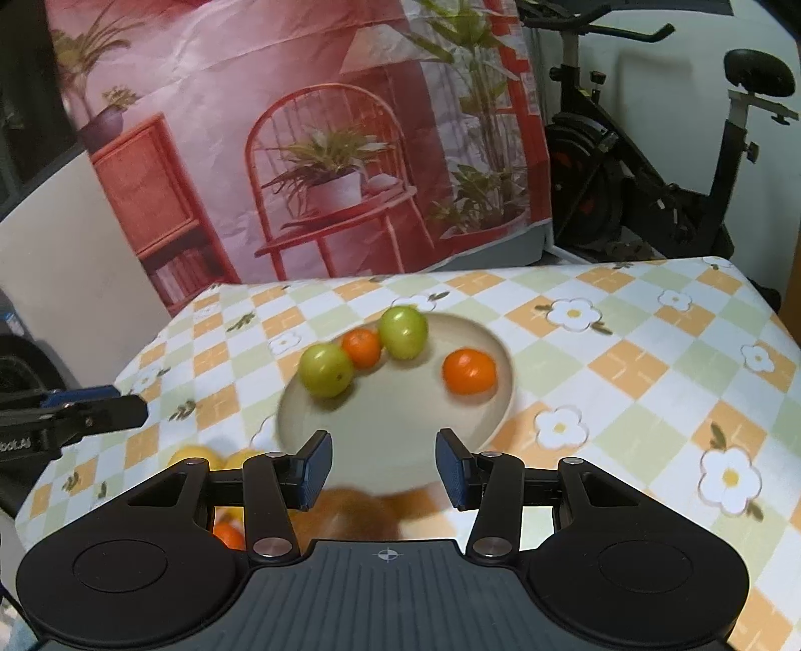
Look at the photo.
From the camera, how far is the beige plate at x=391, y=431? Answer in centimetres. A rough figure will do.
29 cm
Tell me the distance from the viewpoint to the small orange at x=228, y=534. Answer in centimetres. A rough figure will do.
22 cm
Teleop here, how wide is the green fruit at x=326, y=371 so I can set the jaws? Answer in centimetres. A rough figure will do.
5 cm
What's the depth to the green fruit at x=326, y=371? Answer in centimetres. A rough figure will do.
32 cm
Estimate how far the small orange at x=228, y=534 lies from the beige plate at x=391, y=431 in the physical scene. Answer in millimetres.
147 mm
